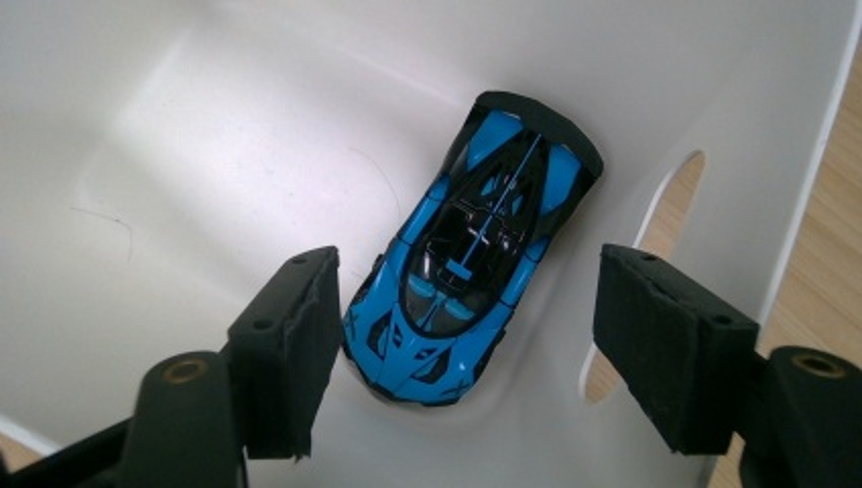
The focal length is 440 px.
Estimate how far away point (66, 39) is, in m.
0.20
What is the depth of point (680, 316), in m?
0.07
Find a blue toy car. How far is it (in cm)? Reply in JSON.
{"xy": [442, 289], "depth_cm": 19.7}
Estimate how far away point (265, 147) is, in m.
0.24
